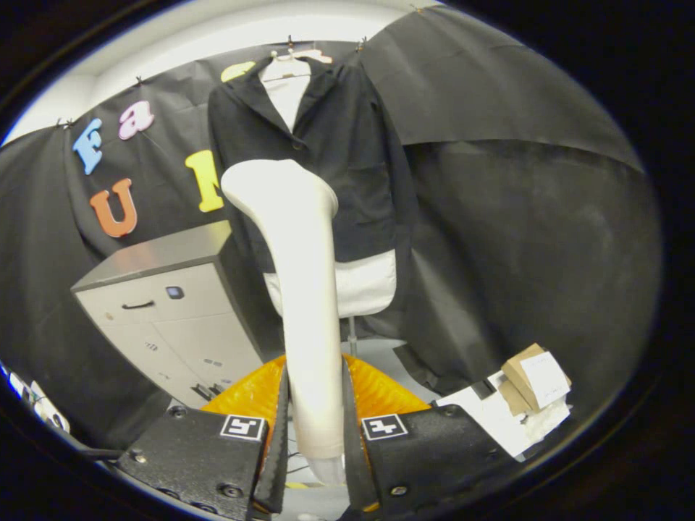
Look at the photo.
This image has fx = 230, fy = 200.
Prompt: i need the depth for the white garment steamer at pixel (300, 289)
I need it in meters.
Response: 0.127

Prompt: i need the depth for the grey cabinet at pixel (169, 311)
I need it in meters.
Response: 0.412

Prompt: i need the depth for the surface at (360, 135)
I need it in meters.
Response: 0.459

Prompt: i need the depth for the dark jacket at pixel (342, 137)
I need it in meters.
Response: 0.452

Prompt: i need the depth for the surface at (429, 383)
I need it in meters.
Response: 1.051

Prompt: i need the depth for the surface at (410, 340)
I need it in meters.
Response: 1.264

